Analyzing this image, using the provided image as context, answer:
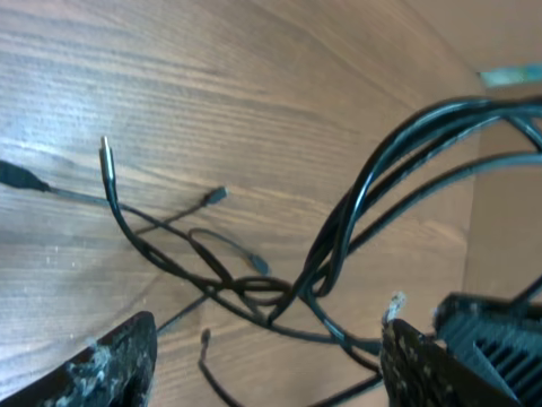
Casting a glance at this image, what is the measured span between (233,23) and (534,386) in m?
0.414

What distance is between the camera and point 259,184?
1.493ft

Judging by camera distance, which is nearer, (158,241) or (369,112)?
(158,241)

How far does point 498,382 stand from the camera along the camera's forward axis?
151 millimetres

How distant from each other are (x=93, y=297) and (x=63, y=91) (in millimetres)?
184

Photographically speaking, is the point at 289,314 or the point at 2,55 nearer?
the point at 2,55

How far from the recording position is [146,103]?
35.6 centimetres

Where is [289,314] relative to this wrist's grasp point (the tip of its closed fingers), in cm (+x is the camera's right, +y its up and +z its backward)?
(2.6, -12.0, -41.2)

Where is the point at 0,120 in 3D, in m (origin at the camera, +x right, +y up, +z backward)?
(-0.209, 0.064, -0.283)

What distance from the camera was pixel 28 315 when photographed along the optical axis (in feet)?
0.998

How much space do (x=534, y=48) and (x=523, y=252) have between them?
436 millimetres

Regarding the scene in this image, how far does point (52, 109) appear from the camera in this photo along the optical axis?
1.002 ft

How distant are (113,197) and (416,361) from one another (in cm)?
32.2

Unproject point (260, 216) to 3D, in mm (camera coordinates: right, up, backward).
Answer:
(-13, -16, -460)

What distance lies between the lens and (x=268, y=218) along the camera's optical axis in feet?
1.538

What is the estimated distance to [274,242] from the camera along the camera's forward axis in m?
0.479

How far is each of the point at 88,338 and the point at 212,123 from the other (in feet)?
0.807

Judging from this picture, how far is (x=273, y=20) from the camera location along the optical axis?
0.452m

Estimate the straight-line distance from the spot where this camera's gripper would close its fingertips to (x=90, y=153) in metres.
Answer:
0.293

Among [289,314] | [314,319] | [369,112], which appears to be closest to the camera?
[289,314]

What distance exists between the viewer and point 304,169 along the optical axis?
50.5cm

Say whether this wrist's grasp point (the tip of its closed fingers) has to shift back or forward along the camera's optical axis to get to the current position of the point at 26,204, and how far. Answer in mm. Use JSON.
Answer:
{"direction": "forward", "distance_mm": 203}

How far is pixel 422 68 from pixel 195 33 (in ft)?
1.619

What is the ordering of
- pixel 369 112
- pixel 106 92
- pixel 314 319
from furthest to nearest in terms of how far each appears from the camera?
pixel 369 112 → pixel 314 319 → pixel 106 92

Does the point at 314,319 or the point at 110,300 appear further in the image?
the point at 314,319

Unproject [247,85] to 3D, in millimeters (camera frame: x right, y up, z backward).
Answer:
(-27, 139, -433)

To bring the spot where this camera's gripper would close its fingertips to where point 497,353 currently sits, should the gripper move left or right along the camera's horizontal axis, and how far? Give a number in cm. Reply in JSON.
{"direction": "right", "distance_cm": 9.3}
